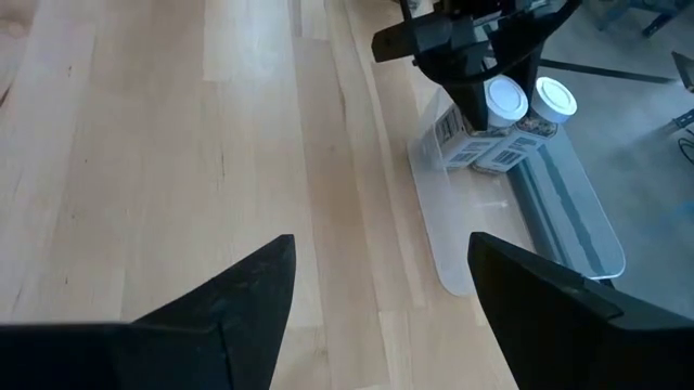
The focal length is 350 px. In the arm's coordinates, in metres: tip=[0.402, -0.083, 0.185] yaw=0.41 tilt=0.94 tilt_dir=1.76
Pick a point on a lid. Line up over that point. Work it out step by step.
Lid: at (555, 106)
Going straight down, the gripper lands at: (286, 346)
Offset right in the picture ≈ 0.200 m
Offset up in the picture ≈ 0.189 m
Picture right, in the arm's axes = (cos(yaw), sin(yaw)) = (cos(0.41), sin(0.41)) = (0.917, 0.399)
Picture up, in the arm's axes = (-sin(yaw), cos(yaw)) = (-0.399, 0.917)
Move = offset right * picture right + offset up * picture up = 0.200 * (0.917, 0.399) + 0.189 * (-0.399, 0.917) = (0.108, 0.253) m
New position = tip + move = (0.402, -0.083) + (0.108, 0.253) = (0.510, 0.170) m
Length of the move = sqrt(0.108^2 + 0.253^2) = 0.275 m
Lined up before moving (within 0.02 m)? 0.275 >= 0.02, so no
